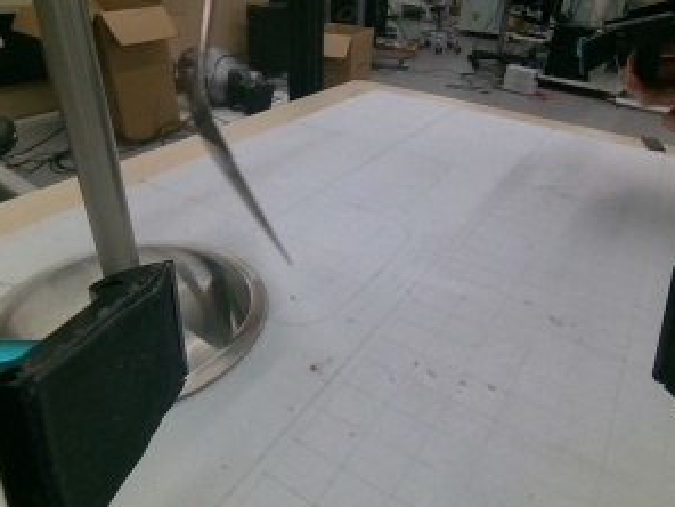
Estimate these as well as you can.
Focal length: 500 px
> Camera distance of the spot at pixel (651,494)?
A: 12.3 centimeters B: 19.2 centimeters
B
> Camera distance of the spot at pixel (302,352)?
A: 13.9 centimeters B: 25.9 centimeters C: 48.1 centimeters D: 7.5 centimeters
B
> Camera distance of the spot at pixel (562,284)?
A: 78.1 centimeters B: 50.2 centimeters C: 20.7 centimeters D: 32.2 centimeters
D
